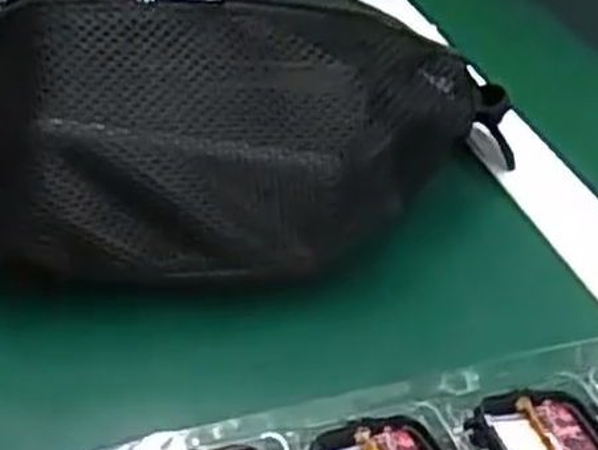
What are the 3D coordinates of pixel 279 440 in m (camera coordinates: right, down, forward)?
(-0.006, 0.071, 0.318)

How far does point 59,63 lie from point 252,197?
9.2cm

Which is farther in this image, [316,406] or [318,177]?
[318,177]

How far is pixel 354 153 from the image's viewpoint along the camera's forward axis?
1.318 ft

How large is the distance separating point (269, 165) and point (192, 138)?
3.2 centimetres

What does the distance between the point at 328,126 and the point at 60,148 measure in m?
0.107

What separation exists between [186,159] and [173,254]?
3.8cm

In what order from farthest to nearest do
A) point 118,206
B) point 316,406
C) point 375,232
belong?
point 375,232 > point 118,206 > point 316,406

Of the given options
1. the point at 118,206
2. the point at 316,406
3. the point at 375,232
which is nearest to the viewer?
the point at 316,406

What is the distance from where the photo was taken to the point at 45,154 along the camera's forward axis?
1.240 ft

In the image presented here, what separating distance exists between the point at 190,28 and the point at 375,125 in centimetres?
8.5

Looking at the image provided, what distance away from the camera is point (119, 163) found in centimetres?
37.3

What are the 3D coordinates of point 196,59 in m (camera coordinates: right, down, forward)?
(-0.041, -0.066, 0.387)

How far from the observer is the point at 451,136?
17.67 inches

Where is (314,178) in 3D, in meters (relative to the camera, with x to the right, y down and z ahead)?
(0.006, -0.019, 0.396)

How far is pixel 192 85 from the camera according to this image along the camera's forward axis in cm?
38.6

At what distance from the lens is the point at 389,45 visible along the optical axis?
431 millimetres

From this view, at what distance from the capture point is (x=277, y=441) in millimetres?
318

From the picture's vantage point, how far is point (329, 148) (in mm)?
395

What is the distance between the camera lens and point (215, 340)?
1.291 ft

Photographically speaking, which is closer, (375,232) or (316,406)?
(316,406)

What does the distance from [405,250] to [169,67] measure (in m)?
0.127

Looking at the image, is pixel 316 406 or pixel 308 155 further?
pixel 308 155
